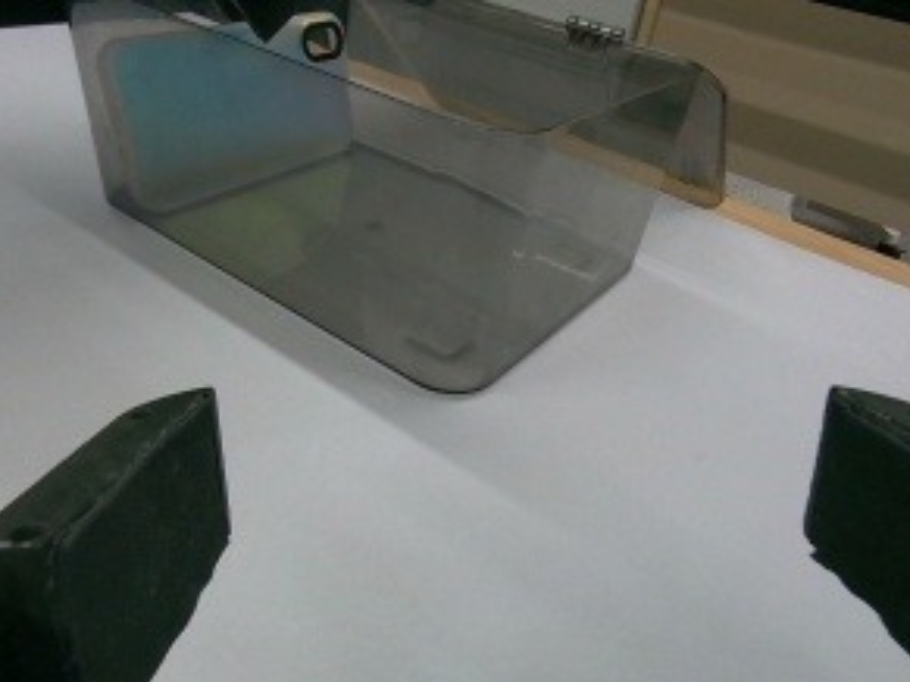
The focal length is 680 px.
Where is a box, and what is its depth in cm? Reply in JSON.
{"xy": [408, 161], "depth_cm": 20.5}
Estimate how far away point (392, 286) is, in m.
0.23
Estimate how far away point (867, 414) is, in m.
0.09
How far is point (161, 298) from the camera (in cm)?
27.3
